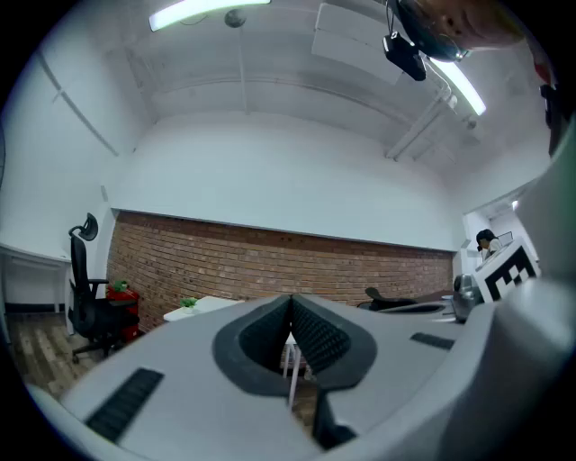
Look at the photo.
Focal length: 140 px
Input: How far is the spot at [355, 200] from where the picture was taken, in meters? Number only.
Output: 1.341
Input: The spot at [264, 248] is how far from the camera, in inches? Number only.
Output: 48.3
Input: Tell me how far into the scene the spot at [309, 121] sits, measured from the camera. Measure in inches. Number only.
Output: 63.8
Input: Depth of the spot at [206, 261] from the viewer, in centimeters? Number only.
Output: 112.5
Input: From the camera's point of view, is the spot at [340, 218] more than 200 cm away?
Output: No.
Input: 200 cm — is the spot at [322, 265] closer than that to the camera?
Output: Yes.
